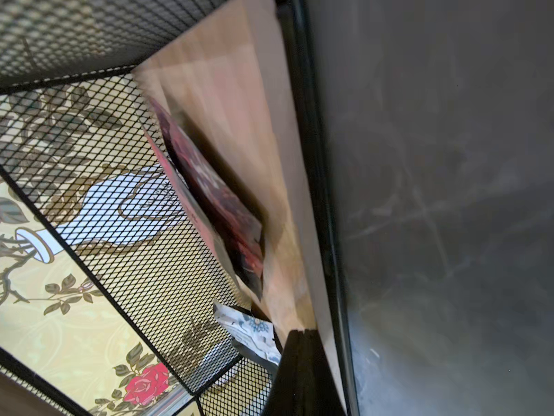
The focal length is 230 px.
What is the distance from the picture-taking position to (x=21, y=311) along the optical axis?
40.9cm

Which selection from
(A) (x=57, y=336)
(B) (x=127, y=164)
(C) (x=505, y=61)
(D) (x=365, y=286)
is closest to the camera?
(C) (x=505, y=61)

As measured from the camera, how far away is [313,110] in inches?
2.39

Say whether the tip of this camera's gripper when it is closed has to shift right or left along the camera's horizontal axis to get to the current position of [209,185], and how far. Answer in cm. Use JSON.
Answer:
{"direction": "left", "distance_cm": 3.8}

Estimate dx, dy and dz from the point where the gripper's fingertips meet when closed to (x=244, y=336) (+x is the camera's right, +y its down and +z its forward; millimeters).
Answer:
(-34, 45, 95)

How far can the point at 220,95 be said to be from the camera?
73 millimetres

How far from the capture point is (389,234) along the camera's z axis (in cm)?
6.0

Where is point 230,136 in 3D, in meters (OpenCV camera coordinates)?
(-0.015, -0.022, 0.079)

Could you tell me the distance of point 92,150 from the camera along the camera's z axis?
1.234ft

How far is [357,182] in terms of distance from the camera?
6.2 cm

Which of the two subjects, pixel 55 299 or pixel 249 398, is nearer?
pixel 249 398

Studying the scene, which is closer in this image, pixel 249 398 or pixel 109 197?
pixel 249 398

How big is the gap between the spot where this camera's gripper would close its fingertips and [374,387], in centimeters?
4.9

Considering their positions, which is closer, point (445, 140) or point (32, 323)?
point (445, 140)

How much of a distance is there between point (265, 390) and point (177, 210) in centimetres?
34.4

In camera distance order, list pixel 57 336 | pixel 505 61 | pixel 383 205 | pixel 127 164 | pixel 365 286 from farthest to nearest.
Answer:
1. pixel 57 336
2. pixel 127 164
3. pixel 365 286
4. pixel 383 205
5. pixel 505 61

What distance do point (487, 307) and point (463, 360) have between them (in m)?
0.02

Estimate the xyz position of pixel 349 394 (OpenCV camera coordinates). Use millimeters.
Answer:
(44, 104, 136)

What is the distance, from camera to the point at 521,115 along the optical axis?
0.03m

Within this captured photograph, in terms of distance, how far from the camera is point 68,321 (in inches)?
17.92

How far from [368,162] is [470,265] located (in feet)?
0.10

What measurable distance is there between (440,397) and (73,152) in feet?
1.54

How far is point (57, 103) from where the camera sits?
337 millimetres

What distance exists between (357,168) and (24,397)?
249 mm

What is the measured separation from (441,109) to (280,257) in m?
0.07

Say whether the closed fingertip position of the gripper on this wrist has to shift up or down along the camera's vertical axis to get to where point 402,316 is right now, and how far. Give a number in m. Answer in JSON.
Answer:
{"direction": "up", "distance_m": 0.019}

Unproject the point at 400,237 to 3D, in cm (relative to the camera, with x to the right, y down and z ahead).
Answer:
(3.2, 0.7, 5.8)
